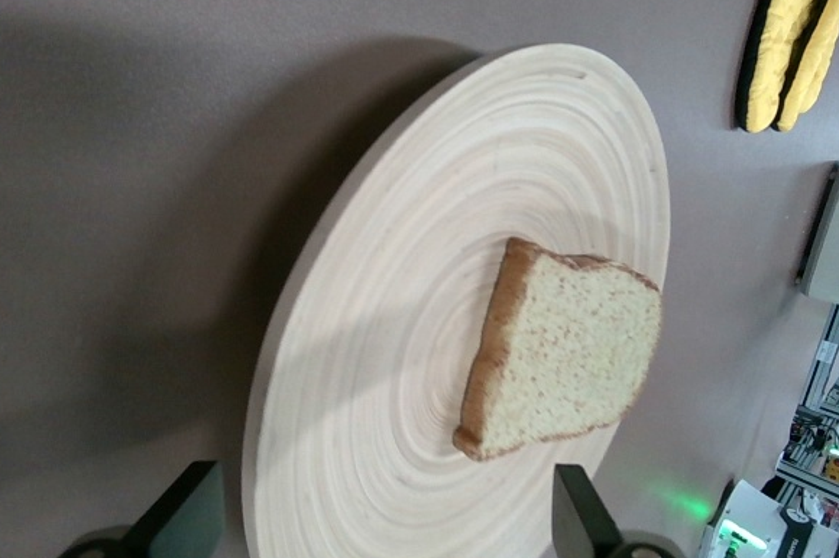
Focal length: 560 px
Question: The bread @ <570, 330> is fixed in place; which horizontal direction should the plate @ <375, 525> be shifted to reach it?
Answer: Right

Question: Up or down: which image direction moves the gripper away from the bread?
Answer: Down

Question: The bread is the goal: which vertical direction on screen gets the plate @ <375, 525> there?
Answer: Up

